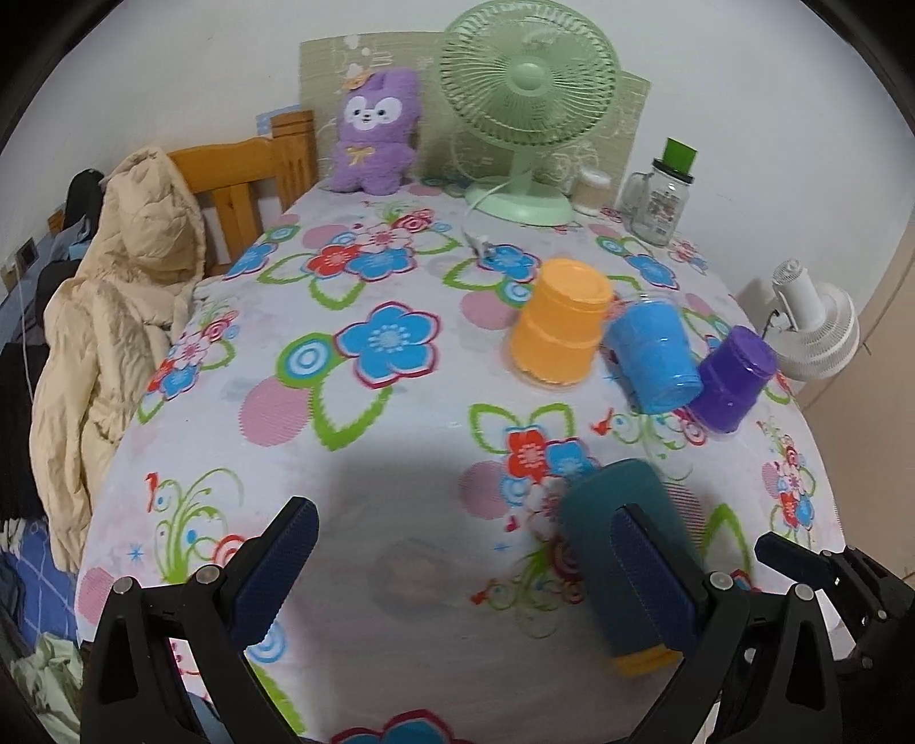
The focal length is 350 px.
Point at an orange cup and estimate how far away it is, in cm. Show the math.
Position in the image: (557, 334)
Opposite edges: (523, 307), (602, 336)
Size in pixels = √((602 - 523)² + (336 - 307)²) = 84 px
Real size ≈ 5.9 cm
Depth = focal length × real size / size in pixels = 350 × 5.9 / 84 = 24.6 cm
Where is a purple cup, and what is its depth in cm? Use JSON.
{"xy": [735, 373], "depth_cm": 21.2}
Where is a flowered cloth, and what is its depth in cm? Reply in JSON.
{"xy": [341, 373], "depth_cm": 25.3}
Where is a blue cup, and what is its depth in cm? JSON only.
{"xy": [649, 342], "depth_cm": 23.4}
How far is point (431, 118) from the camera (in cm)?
45.6
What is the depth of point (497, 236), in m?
0.413
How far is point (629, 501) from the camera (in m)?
0.153
